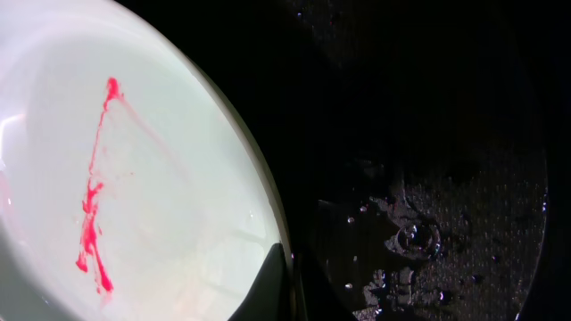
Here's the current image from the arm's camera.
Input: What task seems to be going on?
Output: It looks like a dirty dish is being washed at a sink.
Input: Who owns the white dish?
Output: The photo can't show who owns it.
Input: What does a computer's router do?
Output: Forwards data between networks
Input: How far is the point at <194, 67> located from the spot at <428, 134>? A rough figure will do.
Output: 10 cm
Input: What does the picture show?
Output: A white dish with pinkish-red smears is on the left, beside a dark, wet surface with water droplets and what looks like a drain, and a dark gripper tip is at the bottom edge.
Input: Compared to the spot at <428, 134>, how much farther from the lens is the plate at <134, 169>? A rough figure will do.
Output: 3 cm
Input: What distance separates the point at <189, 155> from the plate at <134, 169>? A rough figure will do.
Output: 3 cm
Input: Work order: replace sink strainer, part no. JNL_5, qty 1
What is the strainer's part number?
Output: The strainer's part number is JNL_5.
